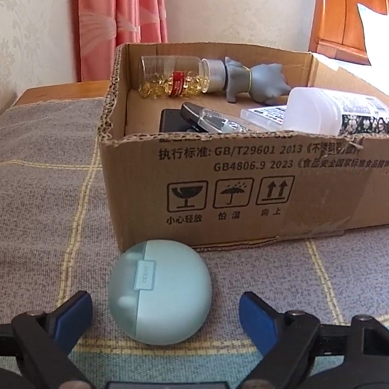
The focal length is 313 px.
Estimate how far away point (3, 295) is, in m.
0.160
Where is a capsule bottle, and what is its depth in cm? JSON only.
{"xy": [174, 76], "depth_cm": 29.7}
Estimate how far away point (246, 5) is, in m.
1.090
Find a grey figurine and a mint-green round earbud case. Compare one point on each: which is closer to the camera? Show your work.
Grey figurine: pixel (258, 76), depth ~ 29.9 cm
Mint-green round earbud case: pixel (160, 291), depth ~ 14.1 cm
Depths: 14.1 < 29.9
Closer to the camera: mint-green round earbud case
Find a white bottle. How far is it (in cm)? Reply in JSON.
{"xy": [337, 110], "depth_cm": 17.3}
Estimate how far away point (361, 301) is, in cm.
15.8
